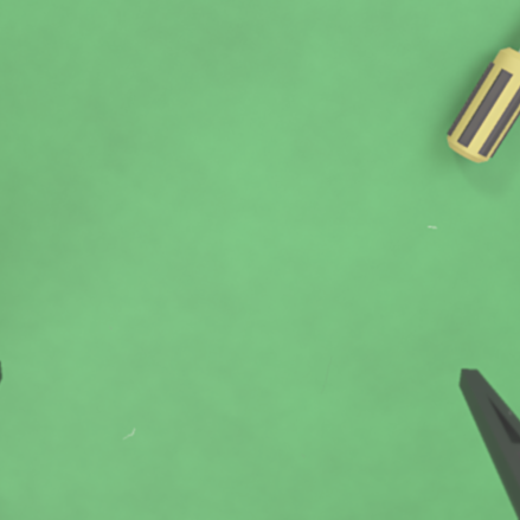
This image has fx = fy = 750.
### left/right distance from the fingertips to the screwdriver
137 mm right to line up with the screwdriver.

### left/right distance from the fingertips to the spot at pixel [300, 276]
36 mm right to line up with the spot at pixel [300, 276].

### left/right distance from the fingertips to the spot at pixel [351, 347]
68 mm right to line up with the spot at pixel [351, 347].

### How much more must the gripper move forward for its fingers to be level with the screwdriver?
235 mm.

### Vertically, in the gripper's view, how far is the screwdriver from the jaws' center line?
14 mm up.

